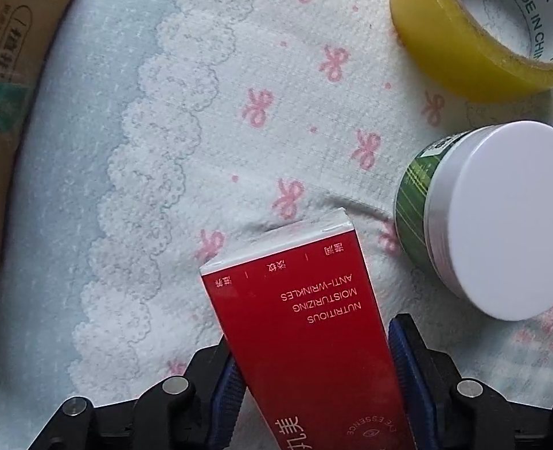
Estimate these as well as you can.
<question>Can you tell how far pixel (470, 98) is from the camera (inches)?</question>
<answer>5.3 inches.</answer>
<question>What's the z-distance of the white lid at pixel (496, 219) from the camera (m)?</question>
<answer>0.090 meters.</answer>
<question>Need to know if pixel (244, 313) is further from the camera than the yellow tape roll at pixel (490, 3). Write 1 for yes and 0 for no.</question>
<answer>0</answer>
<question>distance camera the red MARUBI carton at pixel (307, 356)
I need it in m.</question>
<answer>0.089 meters.</answer>
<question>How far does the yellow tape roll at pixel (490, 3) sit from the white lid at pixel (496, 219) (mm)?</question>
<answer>129 millimeters.</answer>
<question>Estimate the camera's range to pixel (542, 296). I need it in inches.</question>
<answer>3.6 inches.</answer>
